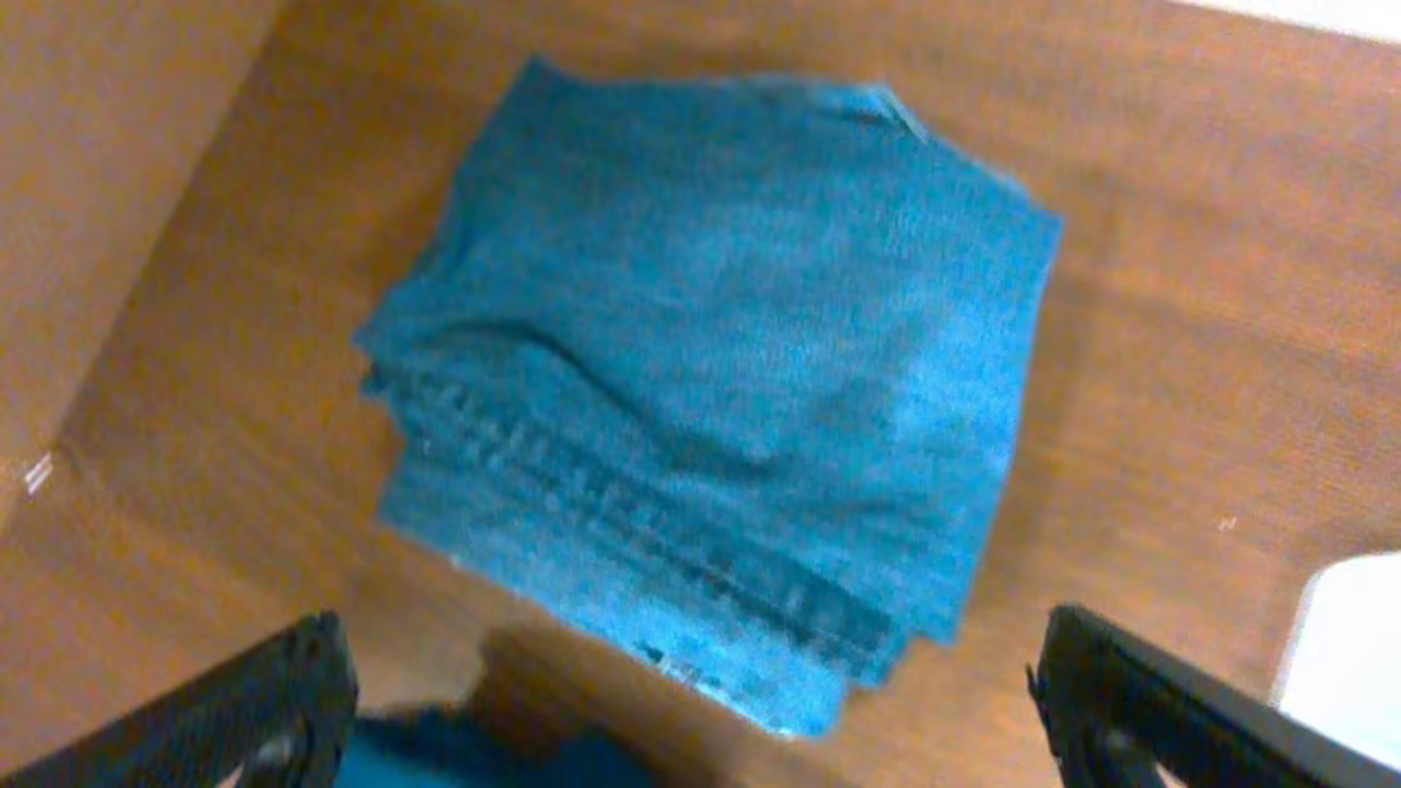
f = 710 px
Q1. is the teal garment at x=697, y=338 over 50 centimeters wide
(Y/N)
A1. N

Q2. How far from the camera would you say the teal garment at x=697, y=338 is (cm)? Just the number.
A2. 28

